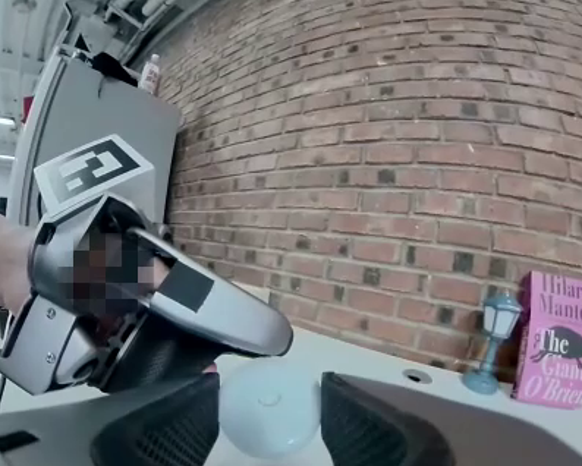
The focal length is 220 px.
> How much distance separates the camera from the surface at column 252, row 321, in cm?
9.7
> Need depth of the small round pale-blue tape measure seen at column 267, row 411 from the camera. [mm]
75
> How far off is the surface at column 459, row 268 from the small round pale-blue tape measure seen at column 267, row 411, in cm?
49.6
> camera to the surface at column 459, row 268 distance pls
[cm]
40.9
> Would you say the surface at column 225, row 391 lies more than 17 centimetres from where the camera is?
no
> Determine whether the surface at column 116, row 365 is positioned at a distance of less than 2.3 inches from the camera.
no
